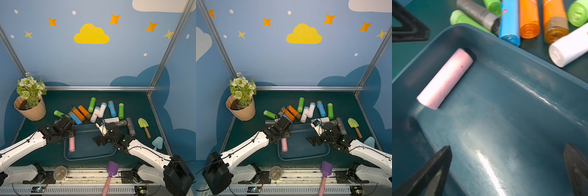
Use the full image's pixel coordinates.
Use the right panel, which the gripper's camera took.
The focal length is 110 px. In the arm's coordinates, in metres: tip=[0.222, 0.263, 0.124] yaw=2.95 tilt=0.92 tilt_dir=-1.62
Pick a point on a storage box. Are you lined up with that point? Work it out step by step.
Storage box: at (516, 49)
Where the gripper would land if lowered vertically: (517, 151)
Gap right in the picture ≈ 0.009 m
Gap up in the picture ≈ 0.136 m
Picture right, in the arm's axes = (cos(yaw), sin(yaw)) = (cos(2.95), sin(2.95)) = (-0.982, 0.190)
Picture up, in the arm's axes = (-sin(yaw), cos(yaw)) = (-0.190, -0.982)
Move = gap right × picture right + gap up × picture up = 0.009 × (-0.982, 0.190) + 0.136 × (-0.190, -0.982) = (-0.035, -0.132) m
New position = tip + move = (0.222, 0.263) + (-0.035, -0.132) = (0.187, 0.131) m
Distance to move = √((-0.035)² + (-0.132)²) = 0.137 m
Lined up (within 0.02 m)? 0.137 ≥ 0.02, so no
